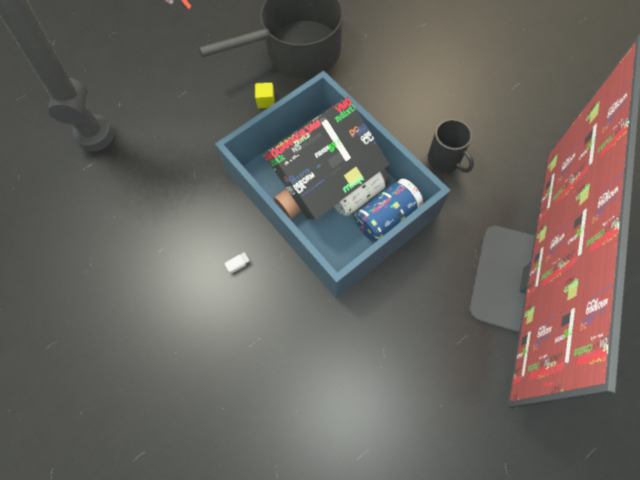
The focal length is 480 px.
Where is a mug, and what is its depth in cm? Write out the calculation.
Position in the image: (451, 138)
Edges: (450, 119), (450, 171)
Apparent span = 171 − 119 = 52 px
Real span ≈ 11.5 cm
Distance = focal length × real span ÷ apparent span = 480 × 11.5 ÷ 52 = 106.2 cm
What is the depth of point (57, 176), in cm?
113.6
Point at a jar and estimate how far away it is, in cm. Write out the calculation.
Position in the image: (388, 209)
Edges: (361, 231), (415, 187)
Apparent span = √((415 − 361)² + (231 − 187)²) = 70 px
Real span ≈ 14.7 cm
Distance = focal length × real span ÷ apparent span = 480 × 14.7 ÷ 70 = 100.8 cm
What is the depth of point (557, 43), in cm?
124.8
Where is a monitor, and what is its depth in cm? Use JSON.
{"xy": [569, 254], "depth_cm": 75.1}
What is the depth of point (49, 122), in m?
1.195
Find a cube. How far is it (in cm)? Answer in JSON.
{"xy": [264, 95], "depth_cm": 115.8}
